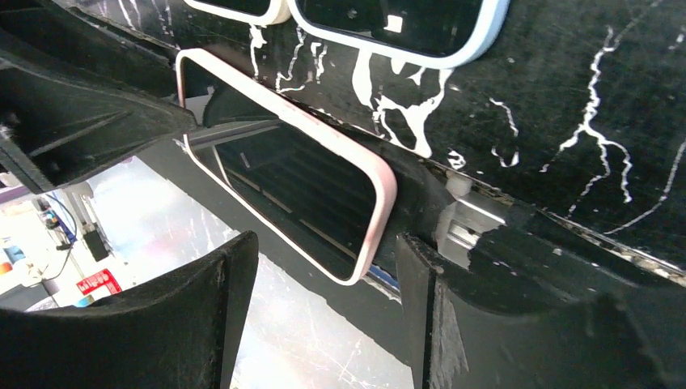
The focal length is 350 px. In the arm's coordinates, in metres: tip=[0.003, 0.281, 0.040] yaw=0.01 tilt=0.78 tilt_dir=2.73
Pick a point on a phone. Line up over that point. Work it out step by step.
Phone: pixel (315, 185)
Where the gripper would land: (350, 221)
Offset right in the picture ≈ -0.023 m
Offset up in the picture ≈ 0.010 m
Picture right, in the arm's axes = (cos(yaw), sin(yaw)) = (cos(0.01), sin(0.01)) = (1.000, 0.010)
Picture up, in the arm's axes = (-sin(yaw), cos(yaw)) = (-0.010, 1.000)
Move = offset right × picture right + offset up × picture up = -0.023 × (1.000, 0.010) + 0.010 × (-0.010, 1.000) = (-0.023, 0.010) m
Goal = tip + move = (0.003, 0.281) + (-0.023, 0.010) = (-0.020, 0.291) m
Length of the move = √((-0.023)² + 0.010²) = 0.025 m
Lined up to begin with (within 0.02 m)? 0.025 ≥ 0.02, so no
